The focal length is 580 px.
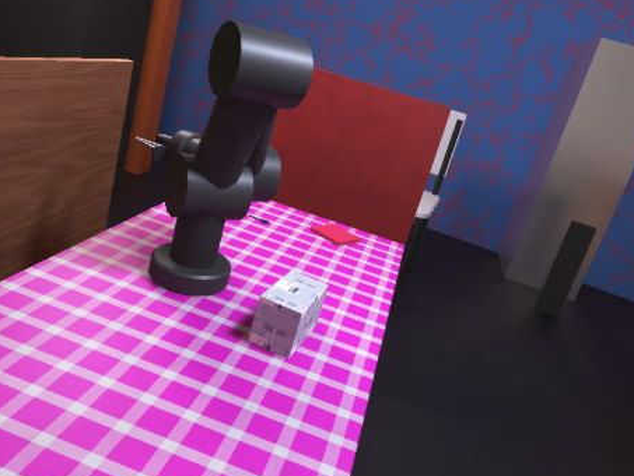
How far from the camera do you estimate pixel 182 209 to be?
82.1 centimetres

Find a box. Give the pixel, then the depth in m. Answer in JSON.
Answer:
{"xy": [287, 312], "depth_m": 0.773}

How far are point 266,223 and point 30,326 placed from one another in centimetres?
62.3

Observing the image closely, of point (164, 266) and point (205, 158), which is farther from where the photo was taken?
point (164, 266)

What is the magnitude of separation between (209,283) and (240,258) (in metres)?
0.18

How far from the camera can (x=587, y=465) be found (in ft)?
6.02

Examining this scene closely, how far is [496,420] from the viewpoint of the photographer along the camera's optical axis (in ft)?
6.33

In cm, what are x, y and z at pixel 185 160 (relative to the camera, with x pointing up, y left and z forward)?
(11.2, 19.1, 82.0)

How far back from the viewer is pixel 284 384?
0.73 m

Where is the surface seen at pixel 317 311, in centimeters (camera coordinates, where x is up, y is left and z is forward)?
(-10.8, 0.2, 86.1)

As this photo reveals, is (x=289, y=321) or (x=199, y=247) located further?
(x=199, y=247)

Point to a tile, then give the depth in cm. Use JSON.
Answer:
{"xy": [335, 234], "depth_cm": 128.9}

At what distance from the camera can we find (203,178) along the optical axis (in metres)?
0.82

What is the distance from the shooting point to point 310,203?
174.1 centimetres

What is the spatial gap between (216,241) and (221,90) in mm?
254

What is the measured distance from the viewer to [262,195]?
3.083 feet

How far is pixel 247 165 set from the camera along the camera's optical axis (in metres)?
0.88

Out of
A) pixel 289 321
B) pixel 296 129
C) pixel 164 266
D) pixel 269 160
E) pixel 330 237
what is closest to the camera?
pixel 289 321

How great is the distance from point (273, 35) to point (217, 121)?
13.7 centimetres
